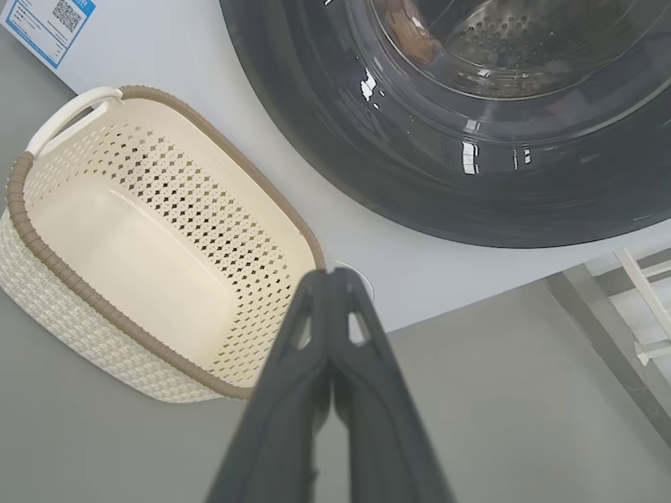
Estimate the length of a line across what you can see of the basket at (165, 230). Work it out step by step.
Physical size ≈ 23.4 cm
Opposite edges: (80, 353), (227, 141)
Apparent size = √((227 − 80)² + (353 − 141)²) = 258 px
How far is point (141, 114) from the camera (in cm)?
46.3
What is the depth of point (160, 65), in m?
0.47
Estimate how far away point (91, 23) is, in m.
0.46
